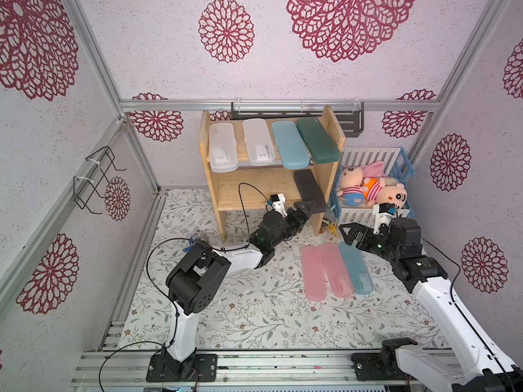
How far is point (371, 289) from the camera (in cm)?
89.7
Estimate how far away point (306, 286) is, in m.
0.916
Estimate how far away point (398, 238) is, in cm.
60.3
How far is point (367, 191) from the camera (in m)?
1.056
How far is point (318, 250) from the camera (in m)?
1.012
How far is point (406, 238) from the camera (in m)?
0.578
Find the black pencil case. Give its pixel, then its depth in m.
(313, 200), 0.837 m
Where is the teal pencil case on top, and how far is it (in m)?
(294, 155), 0.703 m
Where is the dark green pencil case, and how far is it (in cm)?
(322, 149), 71.3 cm
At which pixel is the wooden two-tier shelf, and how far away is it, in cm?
(329, 119), 77.3 cm
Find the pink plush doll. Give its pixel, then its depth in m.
(353, 188), 1.054 m
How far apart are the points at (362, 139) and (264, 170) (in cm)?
45.4
